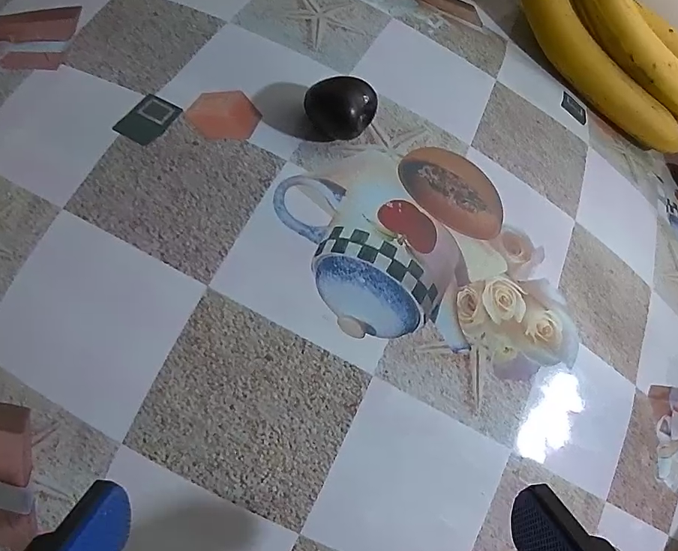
point (589, 365) z-depth:
193 mm
camera-to-point (34, 382) distance:
129 mm
point (154, 534) camera depth:
123 mm
point (76, 307) depth:
143 mm
